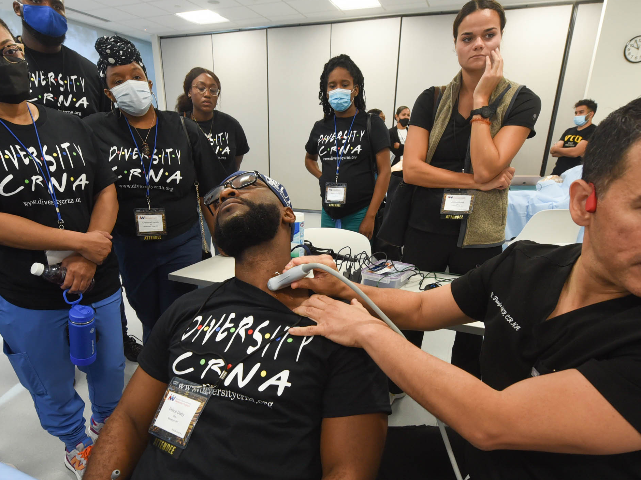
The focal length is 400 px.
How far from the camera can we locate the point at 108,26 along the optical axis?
7788mm

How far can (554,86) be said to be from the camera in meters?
6.26

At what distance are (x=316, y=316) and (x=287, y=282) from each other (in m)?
0.13

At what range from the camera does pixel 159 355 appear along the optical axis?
3.92ft

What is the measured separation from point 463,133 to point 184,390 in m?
1.55

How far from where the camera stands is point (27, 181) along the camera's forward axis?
143 centimetres

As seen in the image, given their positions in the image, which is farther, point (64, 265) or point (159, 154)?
point (159, 154)

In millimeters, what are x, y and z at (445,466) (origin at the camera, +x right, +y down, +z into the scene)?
(371, 677, 1146)

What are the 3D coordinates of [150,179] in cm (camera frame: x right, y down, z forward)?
(-87, -30, 204)

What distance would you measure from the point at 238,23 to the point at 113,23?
7.86ft

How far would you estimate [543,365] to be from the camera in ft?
2.80

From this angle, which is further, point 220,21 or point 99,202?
point 220,21

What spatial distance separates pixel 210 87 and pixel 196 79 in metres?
0.11

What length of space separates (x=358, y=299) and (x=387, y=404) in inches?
11.7

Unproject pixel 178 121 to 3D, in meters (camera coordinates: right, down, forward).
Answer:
(-0.76, -0.63, 2.15)

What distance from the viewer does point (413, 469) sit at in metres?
1.15

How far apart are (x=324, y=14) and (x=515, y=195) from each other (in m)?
4.53

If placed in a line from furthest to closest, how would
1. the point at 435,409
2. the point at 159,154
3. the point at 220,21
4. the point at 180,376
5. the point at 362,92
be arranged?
the point at 220,21, the point at 362,92, the point at 159,154, the point at 180,376, the point at 435,409

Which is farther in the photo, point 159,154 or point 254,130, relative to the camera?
point 254,130

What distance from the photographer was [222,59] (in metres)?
7.96

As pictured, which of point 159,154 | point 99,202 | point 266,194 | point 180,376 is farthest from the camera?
point 159,154

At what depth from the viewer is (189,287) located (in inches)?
93.1

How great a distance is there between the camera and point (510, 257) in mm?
1079
